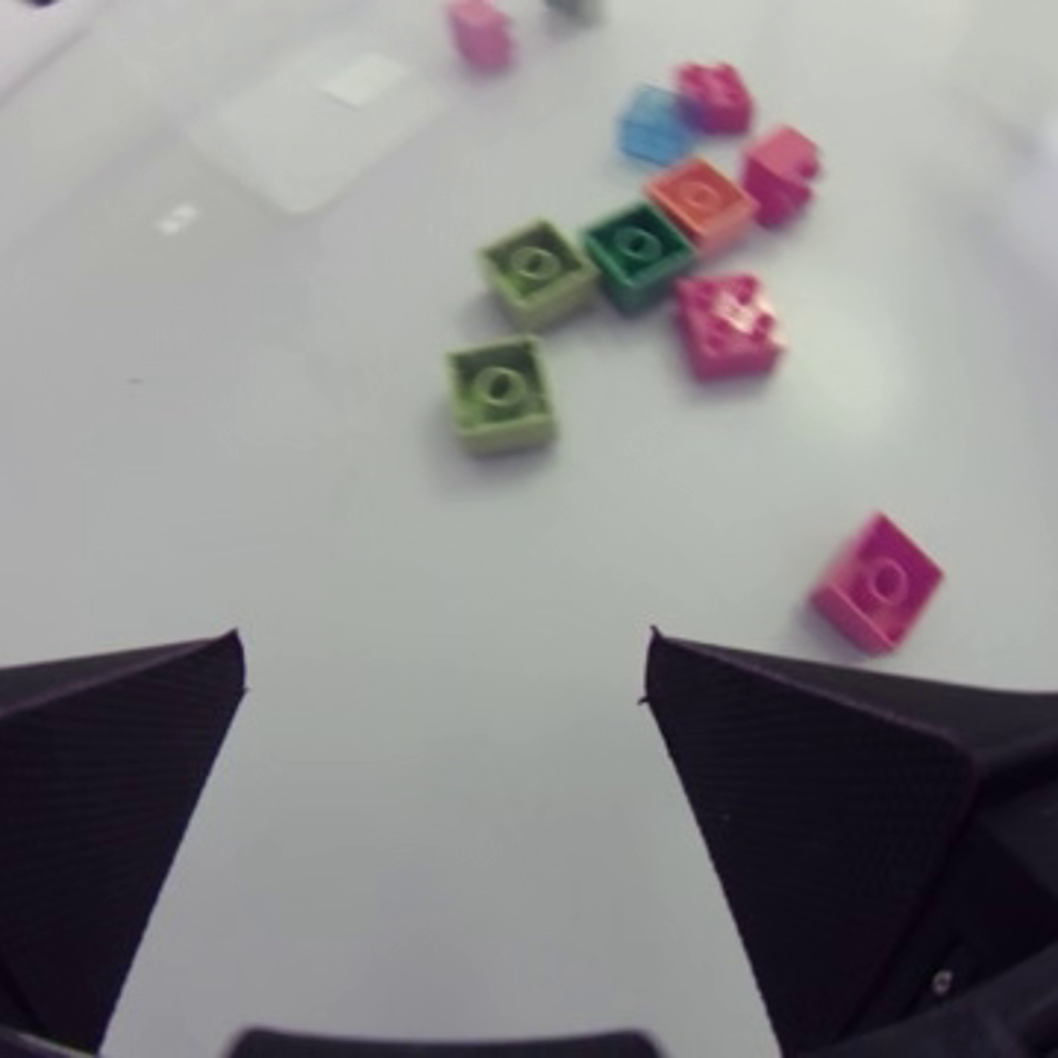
Q1. Measure the width of the green brick near (501, 380) from the image. In cm, please. Tell me briefly.
A1. 3.2 cm wide.

